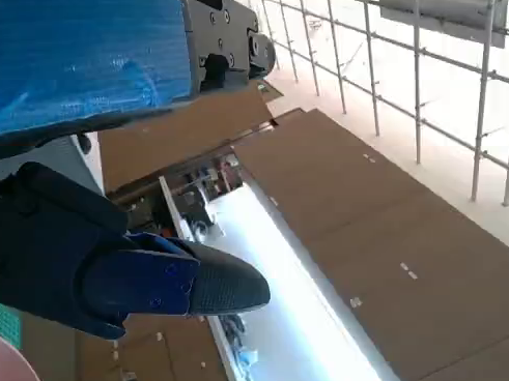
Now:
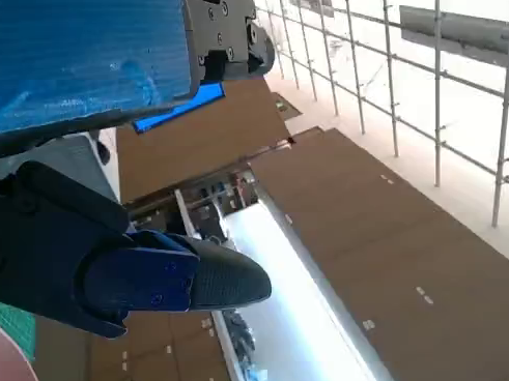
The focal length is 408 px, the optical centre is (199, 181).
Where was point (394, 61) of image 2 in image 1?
[373, 40]
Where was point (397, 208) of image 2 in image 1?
[380, 186]
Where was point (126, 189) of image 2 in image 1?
[109, 177]
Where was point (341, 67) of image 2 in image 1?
[321, 47]
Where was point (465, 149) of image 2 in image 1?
[445, 126]
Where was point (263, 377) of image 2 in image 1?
[254, 358]
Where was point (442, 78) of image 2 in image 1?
[421, 55]
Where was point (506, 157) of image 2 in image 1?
[484, 133]
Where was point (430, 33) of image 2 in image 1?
[409, 10]
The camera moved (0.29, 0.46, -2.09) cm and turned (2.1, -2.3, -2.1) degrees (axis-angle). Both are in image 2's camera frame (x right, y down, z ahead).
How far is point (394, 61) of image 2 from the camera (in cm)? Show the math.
Same point in image 1: (373, 40)
Lens distortion: small
With the camera's turn undone = (373, 40) rotated by (-2.1, 2.3, 2.1) degrees = (395, 61)
Shift in x = 395 − 394 = 1 px, too small to triangulate
Estimated depth ≈ 352.6 cm
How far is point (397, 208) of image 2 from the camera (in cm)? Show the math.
Same point in image 1: (380, 186)
Lens distortion: small
With the camera's turn undone = (380, 186) rotated by (-2.1, 2.3, 2.1) degrees = (400, 208)
Shift in x = 400 − 397 = 3 px, too small to triangulate
Estimated depth ≈ 268.7 cm
